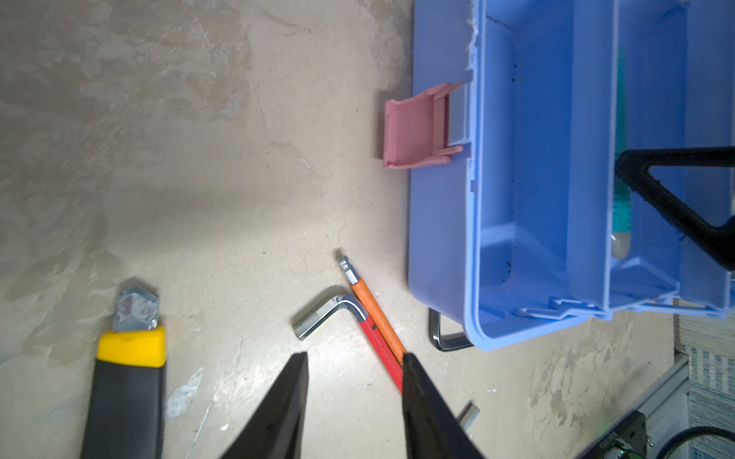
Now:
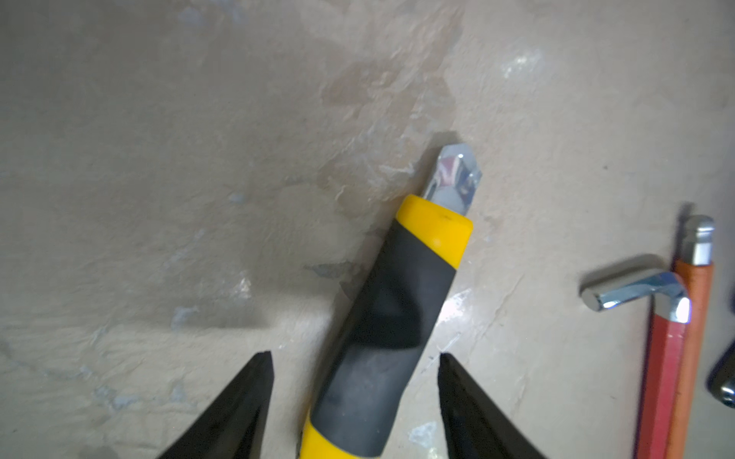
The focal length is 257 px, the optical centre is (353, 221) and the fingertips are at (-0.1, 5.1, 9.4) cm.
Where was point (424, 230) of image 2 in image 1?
[115, 355]
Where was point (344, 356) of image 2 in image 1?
out of view
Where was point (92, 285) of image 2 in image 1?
out of view
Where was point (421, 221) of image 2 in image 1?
[110, 350]
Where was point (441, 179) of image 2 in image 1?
[123, 315]
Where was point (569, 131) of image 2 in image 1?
[223, 244]
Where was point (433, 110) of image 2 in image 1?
[108, 271]
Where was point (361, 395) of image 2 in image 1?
out of view
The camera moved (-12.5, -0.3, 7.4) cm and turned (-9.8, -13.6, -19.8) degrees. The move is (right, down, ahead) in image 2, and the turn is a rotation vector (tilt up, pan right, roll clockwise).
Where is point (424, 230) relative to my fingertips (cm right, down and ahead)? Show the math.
In image 1: (115, 355)
Lens distortion: small
Without the rotation = (115, 355) rotated by (9.8, 13.6, 19.8) degrees = (199, 227)
Shift in x = 199 - 424 = -225 px
Pixels from centre = 199 - 353 = -154 px
Depth = (focal length * move right - pixels from centre * move ahead) / shift = (257 * (-12.5) - (-154) * 7.4) / (-225) = (-3212.5 - (-1139.6)) / (-225) = -2072.9 / (-225) = 9.2 cm
Right of the camera = (x - centre x) * depth / focal length = (424 - 353) * 9.2 / 257 = 2.5 cm
Down from the camera = (y - centre y) * depth / focal length = (230 - 221) * 9.2 / 257 = 0.3 cm
Offset = (right, down, depth) - fingertips = (2.5, 0.3, 9.2) - (-0.1, 5.1, 9.4) = (2.6, -4.8, -0.2) cm
Between the fingers? no
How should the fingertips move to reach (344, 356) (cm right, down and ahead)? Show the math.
In image 1: out of view, so can't triangulate
Depth by eye ≈ 10.2 cm
Right of the camera ≈ -0.4 cm
Down from the camera ≈ 5.0 cm
Offset = (right, down, depth) - fingertips = (-0.4, 5.0, 10.2) - (-0.1, 5.1, 9.4) = (-0.3, -0.1, 0.8) cm
Between the fingers? maybe
